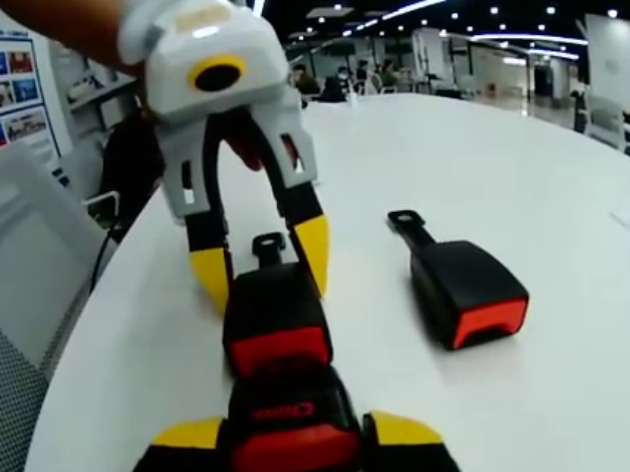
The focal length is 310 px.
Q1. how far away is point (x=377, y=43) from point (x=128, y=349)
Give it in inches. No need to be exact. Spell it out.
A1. two hundred ninety inches

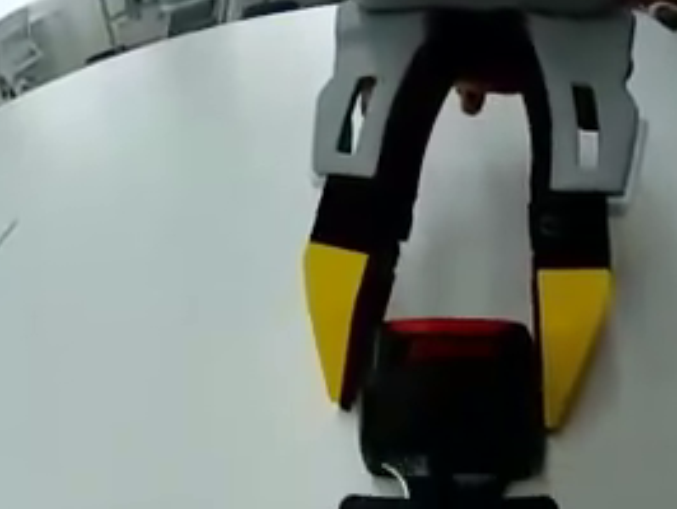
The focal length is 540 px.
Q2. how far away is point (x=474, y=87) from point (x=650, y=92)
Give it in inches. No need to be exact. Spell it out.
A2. nine inches

